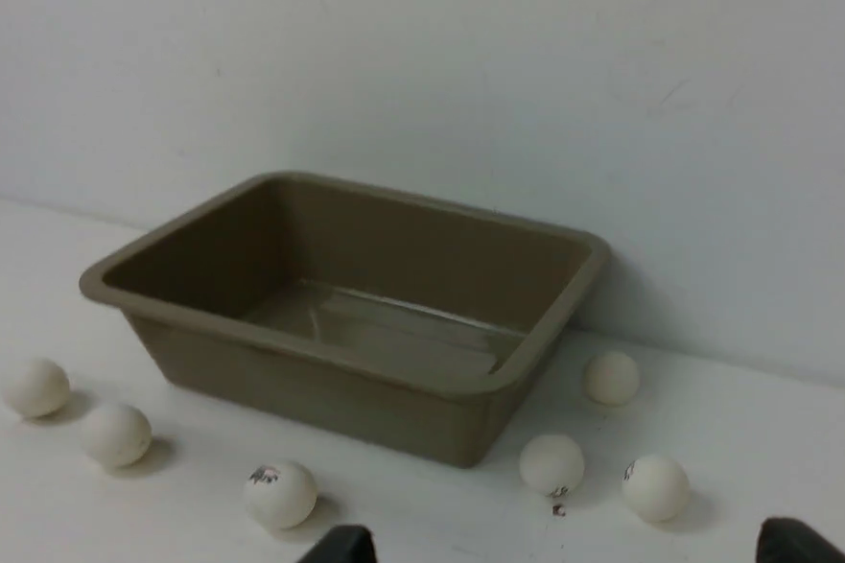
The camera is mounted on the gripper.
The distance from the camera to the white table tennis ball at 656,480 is 0.51 meters.
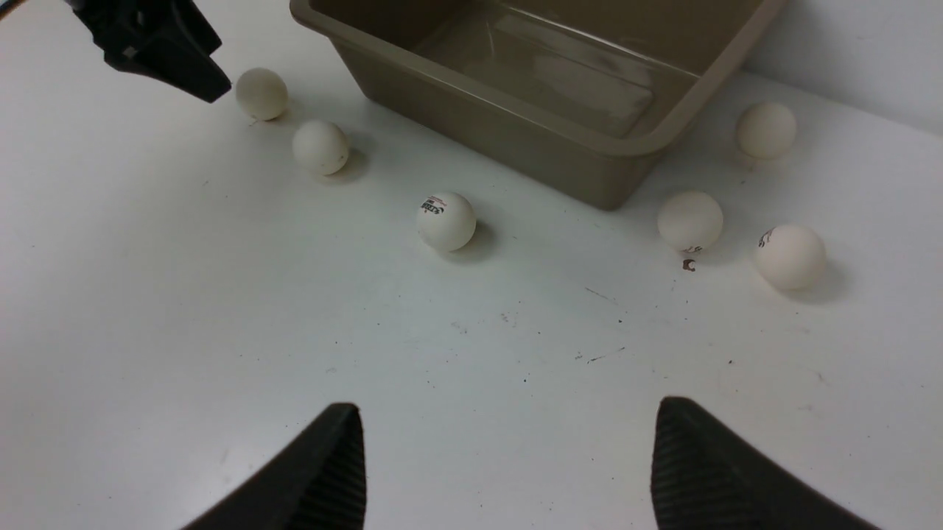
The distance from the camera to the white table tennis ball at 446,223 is 0.43 meters.
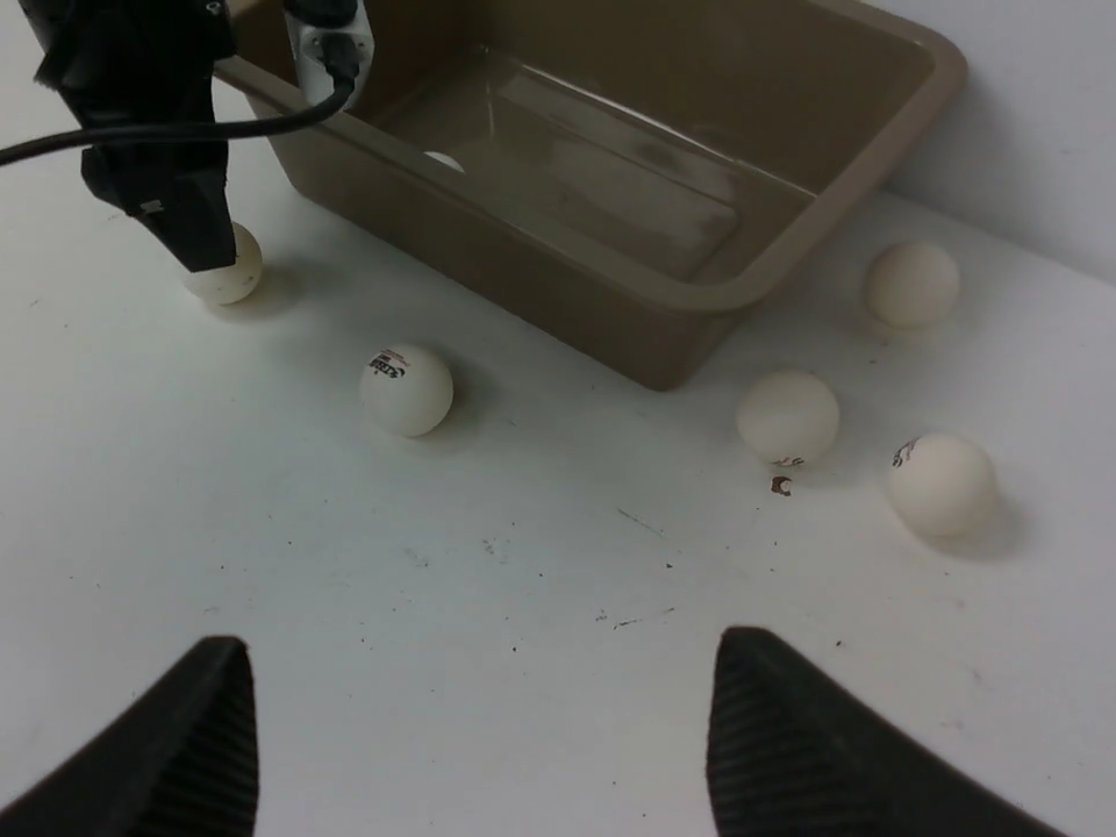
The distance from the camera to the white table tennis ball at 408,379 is 0.44 meters.
